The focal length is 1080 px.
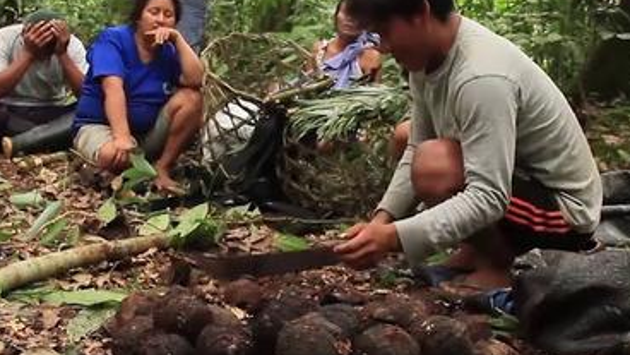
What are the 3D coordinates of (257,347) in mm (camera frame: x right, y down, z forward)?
(-153, 450, 2860)

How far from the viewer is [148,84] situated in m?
5.84

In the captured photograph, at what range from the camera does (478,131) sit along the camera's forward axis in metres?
3.41

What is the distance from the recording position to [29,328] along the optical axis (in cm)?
337

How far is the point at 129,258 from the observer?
13.8 ft

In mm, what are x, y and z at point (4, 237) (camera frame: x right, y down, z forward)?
(-1196, 231, 4095)

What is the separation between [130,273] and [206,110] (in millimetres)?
1644

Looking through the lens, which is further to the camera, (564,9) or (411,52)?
(564,9)

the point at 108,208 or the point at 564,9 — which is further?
the point at 564,9

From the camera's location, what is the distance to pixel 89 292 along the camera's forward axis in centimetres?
371

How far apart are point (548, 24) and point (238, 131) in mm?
2857

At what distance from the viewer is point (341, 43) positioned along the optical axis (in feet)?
19.3

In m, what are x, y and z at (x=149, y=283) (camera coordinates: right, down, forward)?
(-0.61, 0.39, 3.97)

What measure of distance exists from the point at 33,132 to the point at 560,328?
12.8 feet

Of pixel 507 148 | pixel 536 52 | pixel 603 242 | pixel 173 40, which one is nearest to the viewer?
pixel 507 148

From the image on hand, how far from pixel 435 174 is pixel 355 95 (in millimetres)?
1430

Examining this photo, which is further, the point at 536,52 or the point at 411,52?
the point at 536,52

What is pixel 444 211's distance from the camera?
10.9 ft

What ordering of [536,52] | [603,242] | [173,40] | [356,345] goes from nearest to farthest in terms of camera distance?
[356,345] → [603,242] → [173,40] → [536,52]

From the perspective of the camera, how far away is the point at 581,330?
10.5 feet

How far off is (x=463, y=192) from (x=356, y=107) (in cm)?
152

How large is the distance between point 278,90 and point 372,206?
838 millimetres

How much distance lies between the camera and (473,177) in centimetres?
339
